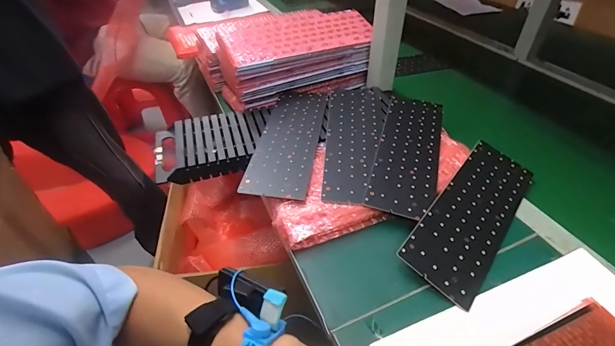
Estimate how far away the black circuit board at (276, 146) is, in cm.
54.2
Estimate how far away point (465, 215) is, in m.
0.439
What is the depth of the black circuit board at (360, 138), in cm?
53.8
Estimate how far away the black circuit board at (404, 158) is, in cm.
51.7
